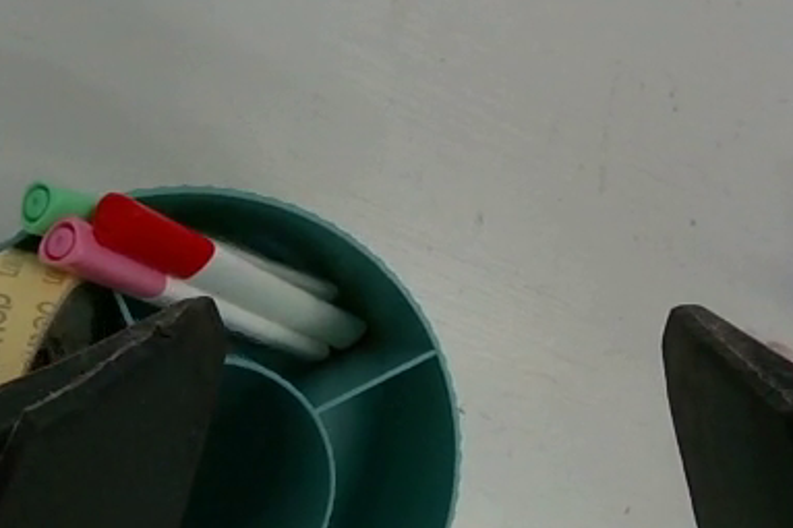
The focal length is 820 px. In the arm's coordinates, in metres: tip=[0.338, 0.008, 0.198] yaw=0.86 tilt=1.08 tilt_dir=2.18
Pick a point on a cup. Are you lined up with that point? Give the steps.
Cup: at (413, 450)
Where the gripper would land if lowered straight down: (300, 330)
Error right in the picture ≈ 0.038 m
Error up in the picture ≈ -0.038 m
Picture right, in the arm's axes = (cos(yaw), sin(yaw)) = (cos(0.86), sin(0.86)) = (0.652, 0.758)
Picture up, in the arm's axes = (-sin(yaw), cos(yaw)) = (-0.758, 0.652)
Move = error right · picture right + error up · picture up = 0.038 · (0.652, 0.758) + (-0.038) · (-0.758, 0.652) = (0.054, 0.004) m
New position = tip + move = (0.338, 0.008) + (0.054, 0.004) = (0.392, 0.012) m
Length of the move = √(0.054² + 0.004²) = 0.054 m
Lined up (within 0.02 m)? 0.054 ≥ 0.02, so no
